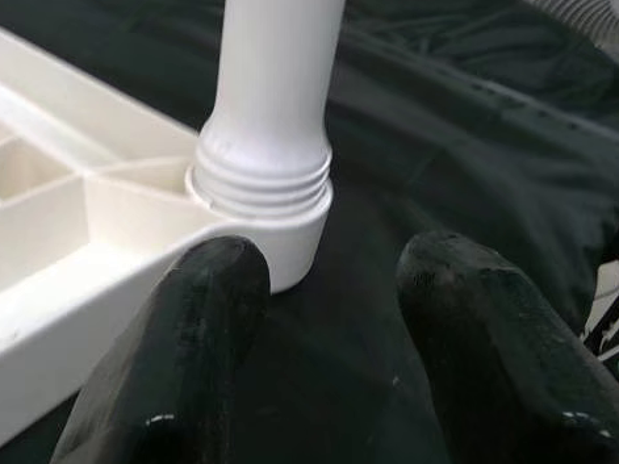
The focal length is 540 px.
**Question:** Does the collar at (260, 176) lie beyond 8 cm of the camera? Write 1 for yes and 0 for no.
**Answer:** 1

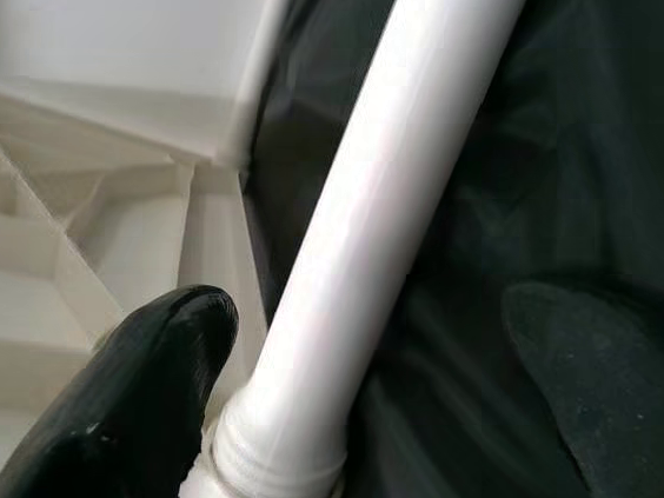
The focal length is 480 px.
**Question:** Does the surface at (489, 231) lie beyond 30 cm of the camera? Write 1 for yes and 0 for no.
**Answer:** 0

